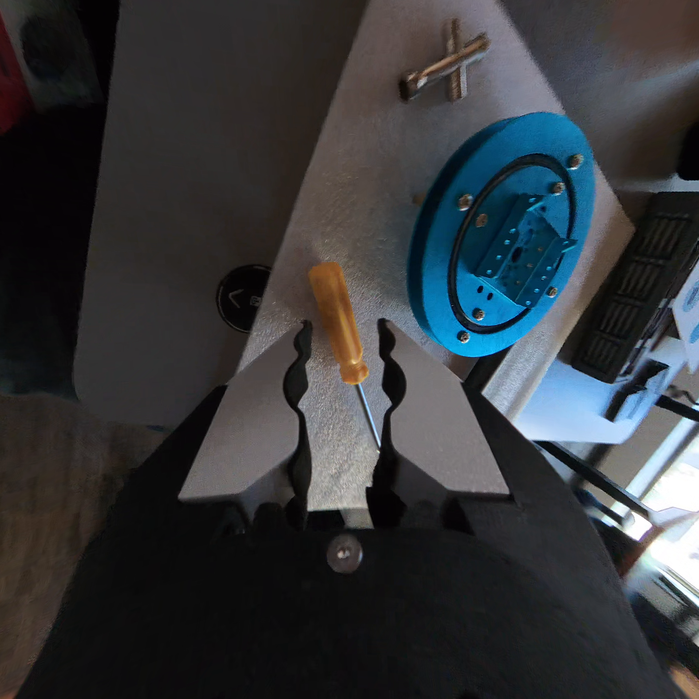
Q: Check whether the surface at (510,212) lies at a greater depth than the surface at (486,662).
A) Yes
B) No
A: A
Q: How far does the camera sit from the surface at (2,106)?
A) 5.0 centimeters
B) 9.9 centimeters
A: B
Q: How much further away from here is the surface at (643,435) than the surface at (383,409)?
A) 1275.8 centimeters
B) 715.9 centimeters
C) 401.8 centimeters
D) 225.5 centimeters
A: D
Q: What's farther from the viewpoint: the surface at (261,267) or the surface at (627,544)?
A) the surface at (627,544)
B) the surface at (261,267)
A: A
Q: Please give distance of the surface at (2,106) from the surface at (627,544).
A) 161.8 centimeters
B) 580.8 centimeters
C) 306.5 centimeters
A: A
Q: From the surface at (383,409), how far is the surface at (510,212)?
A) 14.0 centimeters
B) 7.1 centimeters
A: A
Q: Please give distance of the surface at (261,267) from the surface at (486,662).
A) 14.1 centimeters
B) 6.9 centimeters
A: A
